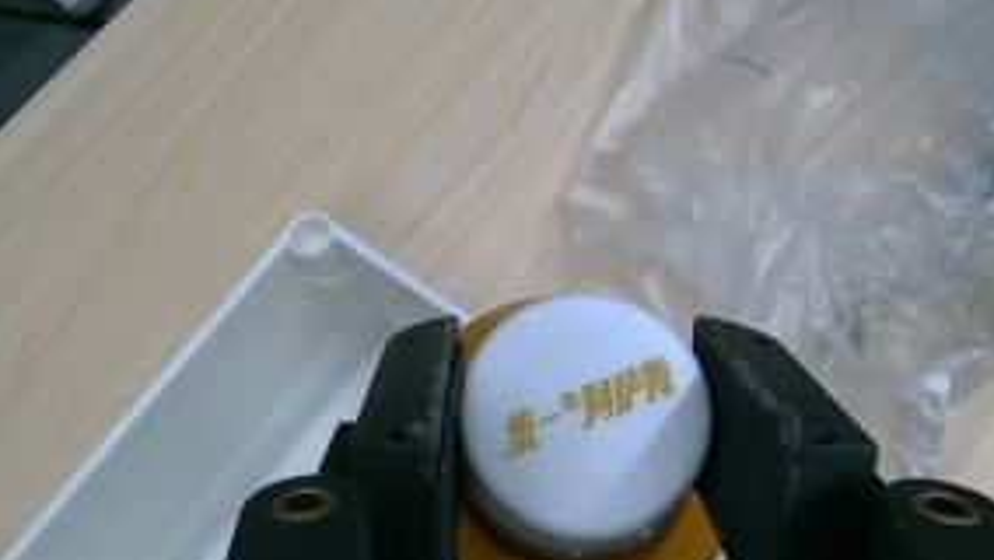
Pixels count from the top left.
[request] Which has the larger depth value, the white tray at (239, 411) or the white cap at (586, 414)? Format: JSON
[reply] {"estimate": "white tray"}
[request] Tell me if the white cap at (586, 414) would slide into a 1 centimetre opening without touching the sides. Format: JSON
[reply] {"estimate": false}
